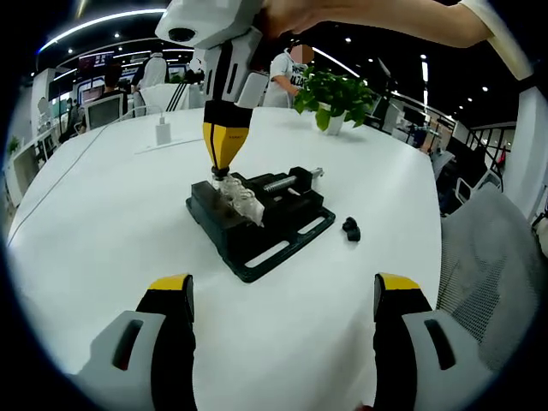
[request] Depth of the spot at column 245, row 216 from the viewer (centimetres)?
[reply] Looks like 16cm.
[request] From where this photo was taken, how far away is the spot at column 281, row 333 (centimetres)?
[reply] Close to 11cm.
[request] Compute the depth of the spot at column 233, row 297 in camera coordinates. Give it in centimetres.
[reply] 13cm.
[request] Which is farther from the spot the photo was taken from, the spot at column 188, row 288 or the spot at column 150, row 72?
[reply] That's the spot at column 150, row 72.
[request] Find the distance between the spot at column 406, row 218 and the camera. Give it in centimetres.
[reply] Estimated at 28cm.
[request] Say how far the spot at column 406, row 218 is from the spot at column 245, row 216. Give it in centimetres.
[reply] My estimate is 29cm.
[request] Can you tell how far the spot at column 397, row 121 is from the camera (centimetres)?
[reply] Close to 423cm.
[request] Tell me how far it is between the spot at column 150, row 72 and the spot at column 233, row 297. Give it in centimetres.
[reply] Looks like 240cm.
